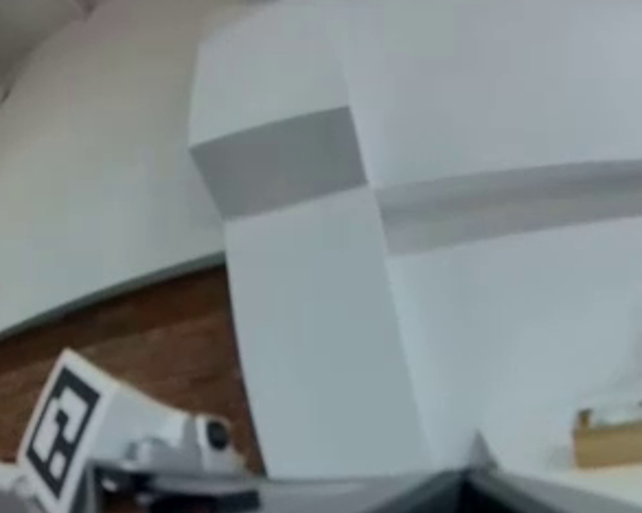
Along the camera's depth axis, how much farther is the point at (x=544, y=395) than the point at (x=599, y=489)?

47.7 centimeters

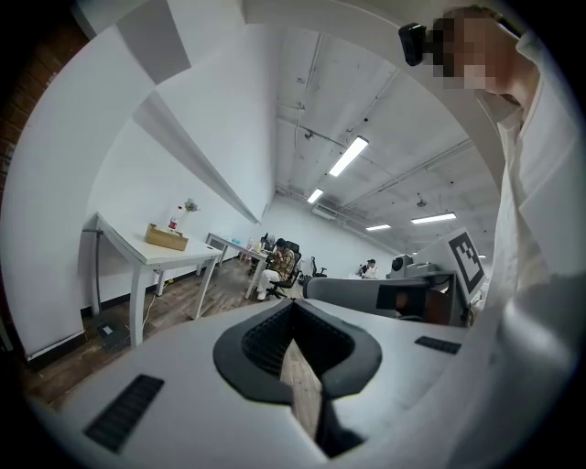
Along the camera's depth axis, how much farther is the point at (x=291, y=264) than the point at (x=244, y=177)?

39.3 centimeters

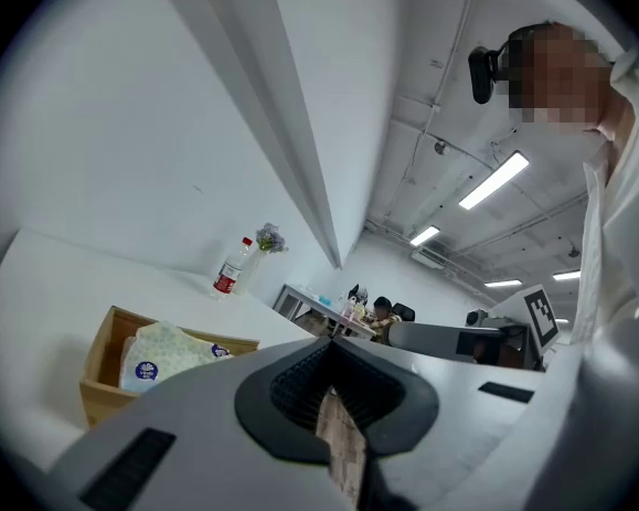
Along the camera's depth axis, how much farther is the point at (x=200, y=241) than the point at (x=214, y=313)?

15.5 centimeters

